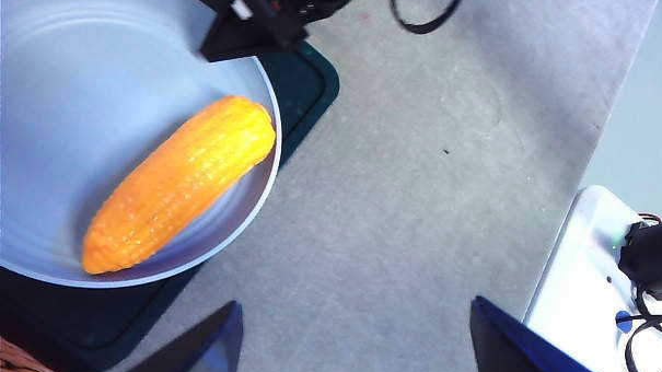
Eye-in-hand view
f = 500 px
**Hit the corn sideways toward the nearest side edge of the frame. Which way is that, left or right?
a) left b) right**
a)

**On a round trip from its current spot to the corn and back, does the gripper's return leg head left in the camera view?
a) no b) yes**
a)

